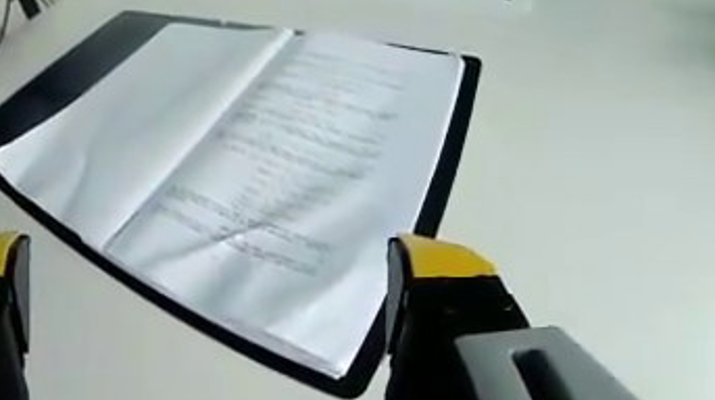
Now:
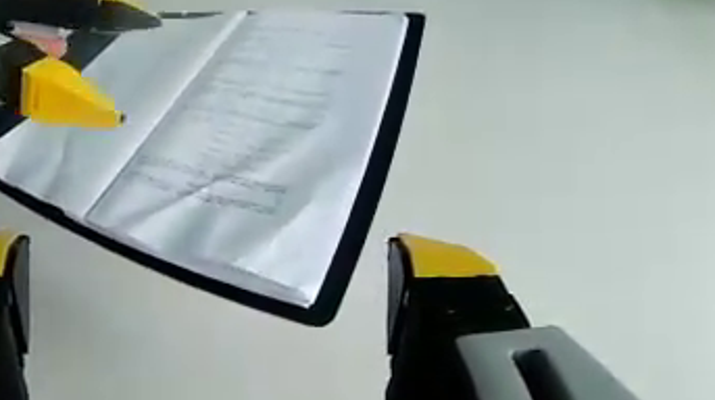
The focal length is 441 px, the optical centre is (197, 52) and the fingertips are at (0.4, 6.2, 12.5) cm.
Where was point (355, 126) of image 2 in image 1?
[405, 181]
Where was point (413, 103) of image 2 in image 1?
[465, 159]
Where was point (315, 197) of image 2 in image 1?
[359, 260]
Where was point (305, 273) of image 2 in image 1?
[341, 344]
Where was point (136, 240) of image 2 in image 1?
[161, 285]
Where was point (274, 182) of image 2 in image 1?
[316, 237]
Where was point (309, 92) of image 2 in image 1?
[358, 136]
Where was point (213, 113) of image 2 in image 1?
[252, 146]
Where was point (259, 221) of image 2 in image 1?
[298, 282]
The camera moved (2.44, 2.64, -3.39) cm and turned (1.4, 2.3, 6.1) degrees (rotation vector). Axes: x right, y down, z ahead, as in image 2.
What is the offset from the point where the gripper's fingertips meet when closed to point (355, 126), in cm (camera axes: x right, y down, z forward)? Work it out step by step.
Same point in image 1: (405, 181)
Lens distortion: too large to triangulate
Depth ≈ 30.5 cm
Right of the camera ≈ 11.5 cm
Down from the camera ≈ 5.4 cm
Offset = (right, down, depth) − fingertips = (11.5, 5.4, 30.5) − (0.4, 6.2, 12.5) = (11.1, -0.8, 18.0) cm
Between the fingers? no
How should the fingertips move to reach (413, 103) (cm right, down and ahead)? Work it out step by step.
Same point in image 1: (465, 159)
Lens distortion: too large to triangulate
Depth ≈ 31.1 cm
Right of the camera ≈ 16.7 cm
Down from the camera ≈ 3.9 cm
Offset = (right, down, depth) − fingertips = (16.7, 3.9, 31.1) − (0.4, 6.2, 12.5) = (16.3, -2.3, 18.6) cm
Between the fingers? no
